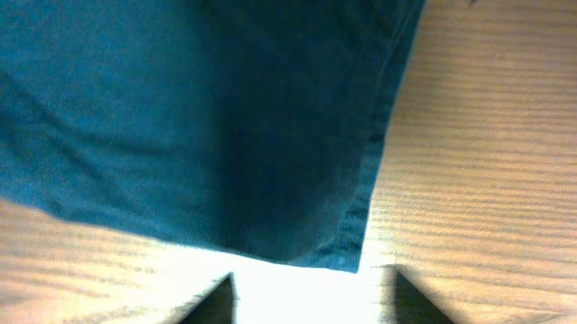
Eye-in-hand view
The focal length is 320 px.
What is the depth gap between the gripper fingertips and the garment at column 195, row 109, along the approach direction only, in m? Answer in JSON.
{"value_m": 0.076}
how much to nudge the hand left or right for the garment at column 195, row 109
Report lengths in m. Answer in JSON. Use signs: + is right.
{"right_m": -0.055}
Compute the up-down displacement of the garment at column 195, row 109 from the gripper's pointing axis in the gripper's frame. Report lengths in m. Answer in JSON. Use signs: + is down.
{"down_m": -0.037}
